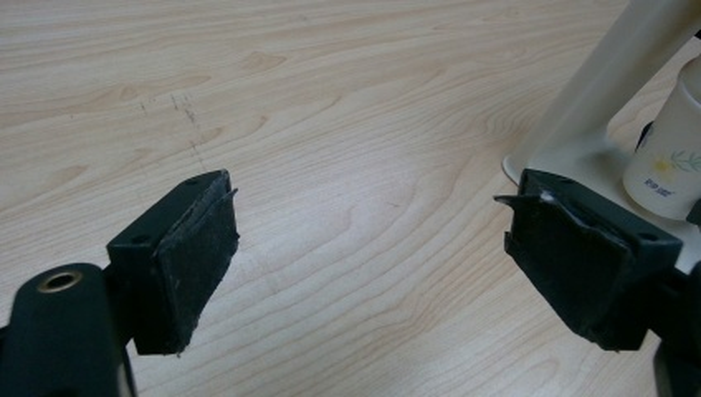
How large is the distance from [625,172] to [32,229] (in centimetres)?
36.6

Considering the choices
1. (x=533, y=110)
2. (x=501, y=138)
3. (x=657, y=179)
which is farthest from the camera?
(x=533, y=110)

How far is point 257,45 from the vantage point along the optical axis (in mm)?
314

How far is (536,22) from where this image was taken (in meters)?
0.434

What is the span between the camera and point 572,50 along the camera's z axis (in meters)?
0.406

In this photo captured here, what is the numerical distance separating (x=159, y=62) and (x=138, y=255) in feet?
0.878

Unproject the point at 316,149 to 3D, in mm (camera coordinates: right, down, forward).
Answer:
(-24, -34, 253)

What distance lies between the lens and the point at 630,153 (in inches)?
12.20

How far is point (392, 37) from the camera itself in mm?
358

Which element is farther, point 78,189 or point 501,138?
point 501,138

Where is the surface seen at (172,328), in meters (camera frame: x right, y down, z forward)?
(-0.036, 0.026, 0.072)

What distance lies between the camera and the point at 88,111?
239mm

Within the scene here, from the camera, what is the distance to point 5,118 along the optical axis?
0.739ft

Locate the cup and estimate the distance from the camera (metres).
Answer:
(670, 157), 0.213 metres

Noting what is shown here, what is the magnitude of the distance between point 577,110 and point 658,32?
5.1cm

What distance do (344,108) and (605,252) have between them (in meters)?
0.235

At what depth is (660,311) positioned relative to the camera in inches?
2.62

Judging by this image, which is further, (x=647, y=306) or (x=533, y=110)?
(x=533, y=110)
